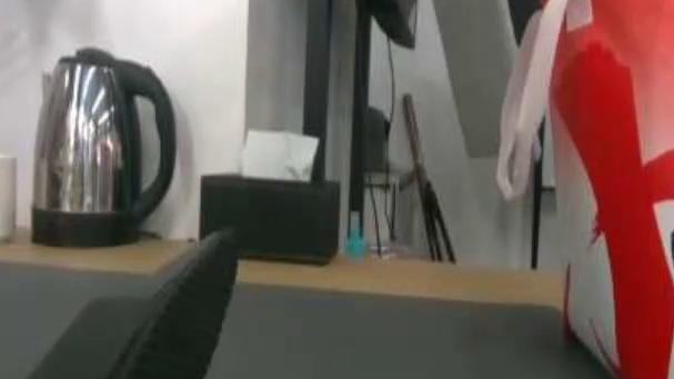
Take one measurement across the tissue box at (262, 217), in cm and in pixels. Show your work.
Real size ≈ 21.7 cm
Edges: (200, 213), (339, 224)
Apparent size = √((339 - 200)² + (224 - 213)²) = 139 px
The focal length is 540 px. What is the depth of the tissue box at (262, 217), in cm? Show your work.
Depth = focal length · real size / apparent size = 540 · 21.7 / 139 = 84.3 cm
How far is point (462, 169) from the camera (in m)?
3.457
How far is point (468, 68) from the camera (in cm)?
209.4
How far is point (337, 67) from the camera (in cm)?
133.3
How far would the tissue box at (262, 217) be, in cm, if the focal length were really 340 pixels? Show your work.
Depth = focal length · real size / apparent size = 340 · 21.7 / 139 = 53.1 cm
